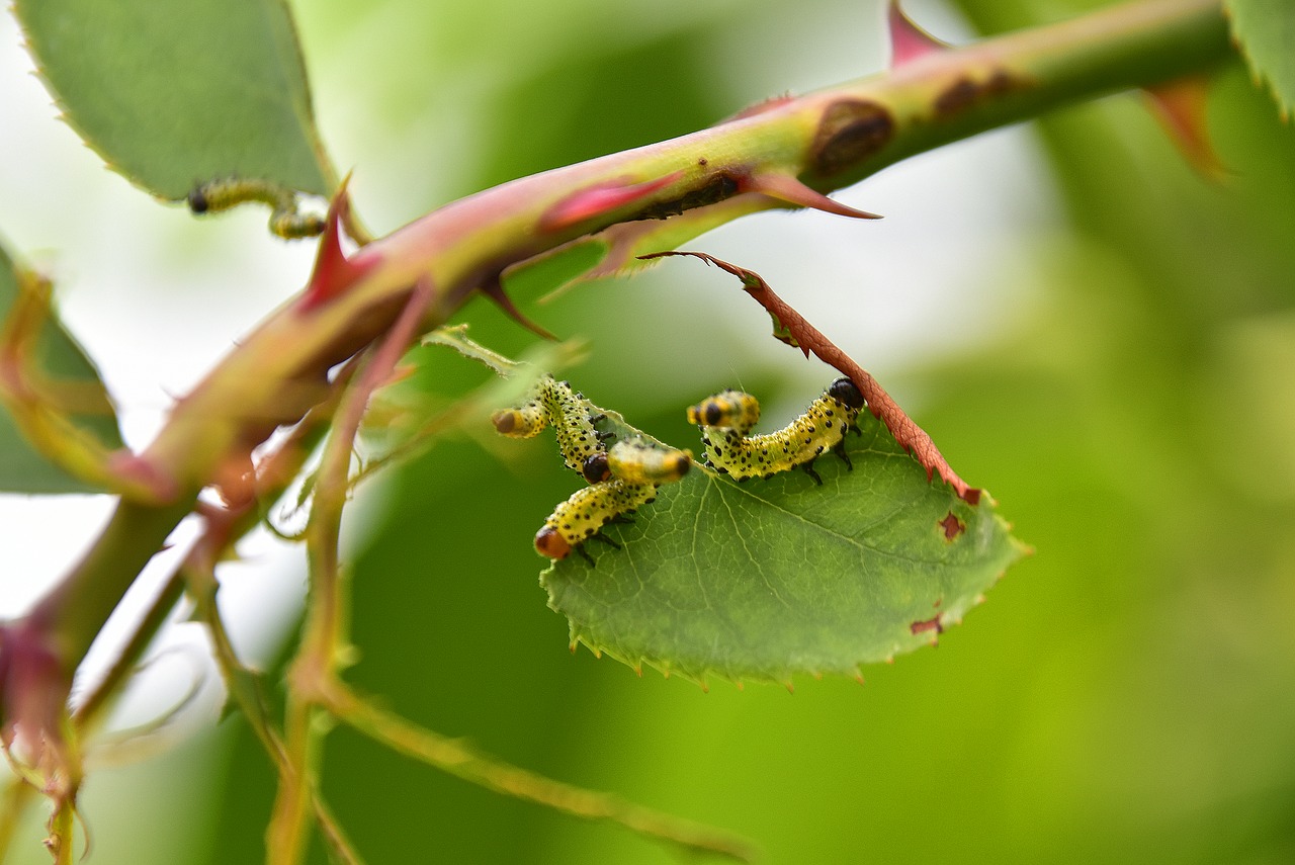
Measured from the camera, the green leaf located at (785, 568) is 11.9 centimetres away.
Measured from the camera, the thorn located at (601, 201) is 10.9 centimetres away.
